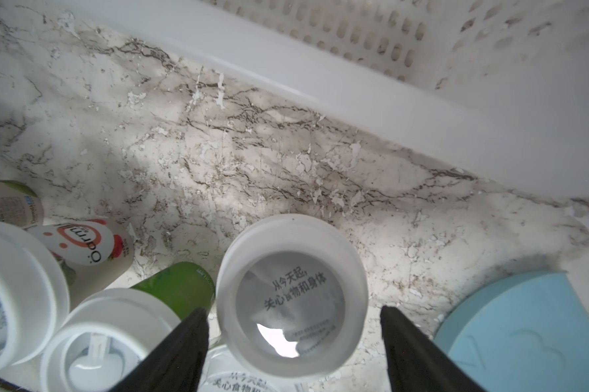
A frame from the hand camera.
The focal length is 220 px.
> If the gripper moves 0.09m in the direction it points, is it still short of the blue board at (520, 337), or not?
No
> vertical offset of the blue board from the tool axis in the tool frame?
The gripper's vertical error to the blue board, expressed in its own frame, is 0.077m down.
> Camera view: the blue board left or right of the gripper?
Relative to the gripper, the blue board is on the right.
